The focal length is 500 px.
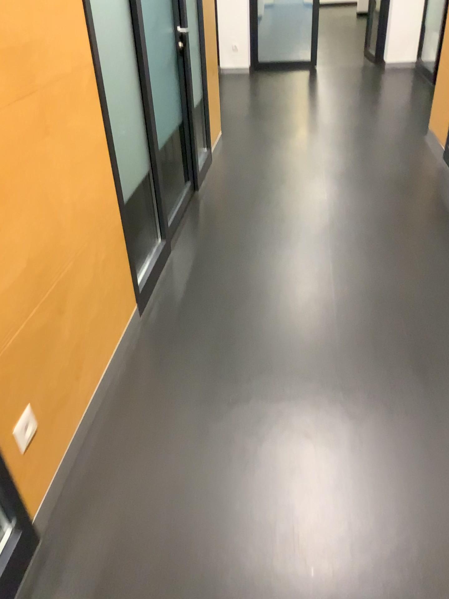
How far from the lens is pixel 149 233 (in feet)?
7.98

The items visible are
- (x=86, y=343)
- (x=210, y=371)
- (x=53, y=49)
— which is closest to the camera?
(x=53, y=49)

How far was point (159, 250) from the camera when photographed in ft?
8.89

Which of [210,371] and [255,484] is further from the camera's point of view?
[210,371]

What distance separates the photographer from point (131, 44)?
6.67 feet

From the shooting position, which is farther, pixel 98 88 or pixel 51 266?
pixel 98 88

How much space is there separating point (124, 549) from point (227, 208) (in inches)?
91.2

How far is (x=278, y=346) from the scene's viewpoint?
2058 millimetres

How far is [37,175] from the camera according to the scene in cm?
133

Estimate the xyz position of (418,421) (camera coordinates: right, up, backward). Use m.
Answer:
(0.66, -0.42, -1.71)

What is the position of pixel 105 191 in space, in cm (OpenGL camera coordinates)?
(-44, 40, -184)

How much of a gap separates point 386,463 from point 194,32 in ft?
10.6

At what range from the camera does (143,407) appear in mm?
1815

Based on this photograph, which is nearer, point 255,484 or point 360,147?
point 255,484

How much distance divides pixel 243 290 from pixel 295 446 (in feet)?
3.10

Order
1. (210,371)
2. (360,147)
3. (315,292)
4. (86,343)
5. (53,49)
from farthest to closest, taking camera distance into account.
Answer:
1. (360,147)
2. (315,292)
3. (210,371)
4. (86,343)
5. (53,49)

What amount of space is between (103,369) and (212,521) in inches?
28.6

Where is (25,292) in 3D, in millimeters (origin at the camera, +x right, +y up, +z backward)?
(-517, 18, -1294)

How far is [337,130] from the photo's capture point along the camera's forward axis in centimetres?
444

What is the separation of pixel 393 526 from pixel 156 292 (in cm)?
152

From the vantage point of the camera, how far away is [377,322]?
2168 millimetres

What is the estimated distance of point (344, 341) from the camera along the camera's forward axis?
207cm

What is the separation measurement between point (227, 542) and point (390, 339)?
1095mm
